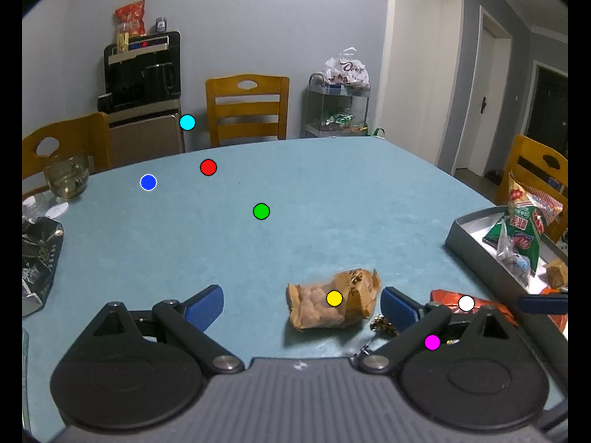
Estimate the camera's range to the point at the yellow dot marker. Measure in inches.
About 7.7 inches.
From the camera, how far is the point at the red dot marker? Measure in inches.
About 18.1 inches.
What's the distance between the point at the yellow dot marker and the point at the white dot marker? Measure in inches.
About 5.7 inches.
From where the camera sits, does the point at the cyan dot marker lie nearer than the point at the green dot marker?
No.
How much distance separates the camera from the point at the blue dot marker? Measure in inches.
About 16.1 inches.
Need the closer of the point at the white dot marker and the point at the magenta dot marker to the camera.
The point at the magenta dot marker.
